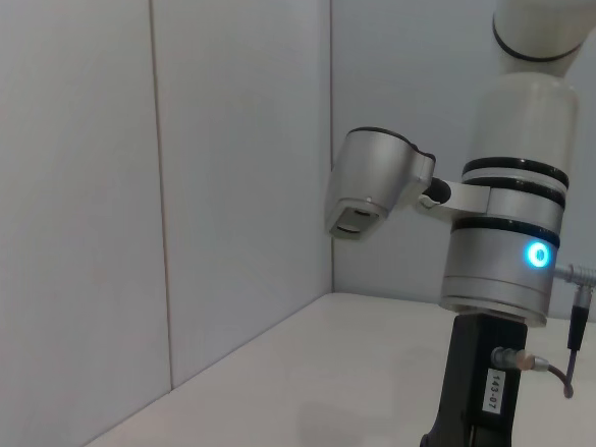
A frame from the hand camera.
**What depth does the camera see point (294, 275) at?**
Approximately 83cm

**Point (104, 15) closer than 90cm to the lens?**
Yep

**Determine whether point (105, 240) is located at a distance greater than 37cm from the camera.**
Yep

